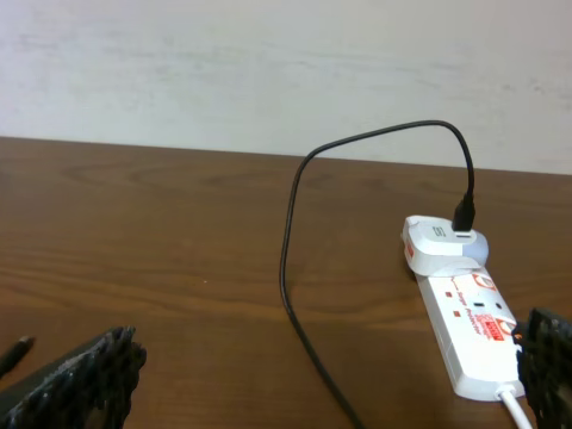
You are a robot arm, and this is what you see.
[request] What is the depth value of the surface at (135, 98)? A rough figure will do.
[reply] 23 inches
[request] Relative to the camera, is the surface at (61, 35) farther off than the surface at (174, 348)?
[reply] yep
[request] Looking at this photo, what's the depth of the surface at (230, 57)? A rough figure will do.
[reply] 21 inches
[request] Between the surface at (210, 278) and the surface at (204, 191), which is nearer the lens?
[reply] the surface at (210, 278)
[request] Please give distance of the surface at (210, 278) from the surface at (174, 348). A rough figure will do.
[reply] 3 inches
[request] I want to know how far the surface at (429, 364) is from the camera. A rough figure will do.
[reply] 11 inches
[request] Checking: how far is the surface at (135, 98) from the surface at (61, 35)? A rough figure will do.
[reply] 5 inches
